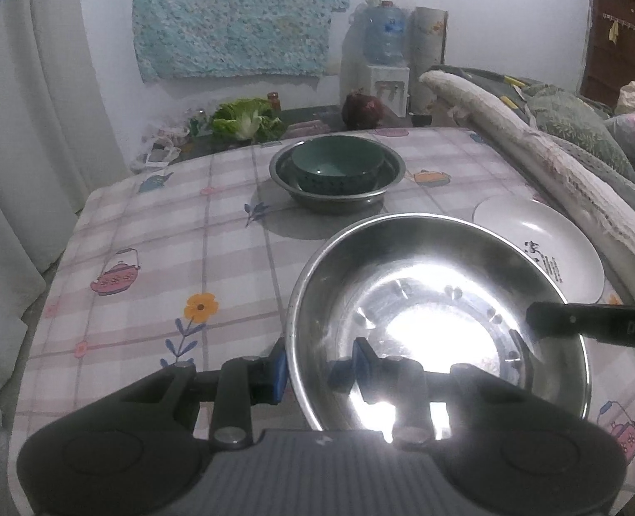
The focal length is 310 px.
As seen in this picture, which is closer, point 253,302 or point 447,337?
point 447,337

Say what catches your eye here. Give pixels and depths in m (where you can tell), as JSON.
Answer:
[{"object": "steel basin", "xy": [393, 171], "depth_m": 0.374}, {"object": "white wall", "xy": [507, 33]}, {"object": "worktop", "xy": [153, 238], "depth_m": 0.372}, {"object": "blue cloth", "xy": [236, 29], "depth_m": 1.519}]

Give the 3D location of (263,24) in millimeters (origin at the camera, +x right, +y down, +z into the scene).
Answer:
(-344, -1471, 1529)

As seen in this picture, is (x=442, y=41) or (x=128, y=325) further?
(x=442, y=41)

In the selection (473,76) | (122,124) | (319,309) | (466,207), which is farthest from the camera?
(122,124)

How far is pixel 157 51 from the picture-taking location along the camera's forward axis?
1470mm

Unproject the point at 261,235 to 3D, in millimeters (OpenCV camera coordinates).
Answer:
(-65, -26, 360)

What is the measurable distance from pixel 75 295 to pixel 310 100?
6.693 ft

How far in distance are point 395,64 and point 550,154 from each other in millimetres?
1593

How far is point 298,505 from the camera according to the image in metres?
0.039

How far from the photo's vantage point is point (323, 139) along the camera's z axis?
1.339 ft

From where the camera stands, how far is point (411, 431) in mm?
59

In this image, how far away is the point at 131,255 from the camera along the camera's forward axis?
0.351m

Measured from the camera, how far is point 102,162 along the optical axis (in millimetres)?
1378

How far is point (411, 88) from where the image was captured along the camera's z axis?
6.003 ft

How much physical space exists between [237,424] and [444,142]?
23.51 inches

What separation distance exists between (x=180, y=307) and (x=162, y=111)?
6.729 ft

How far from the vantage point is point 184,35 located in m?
1.442
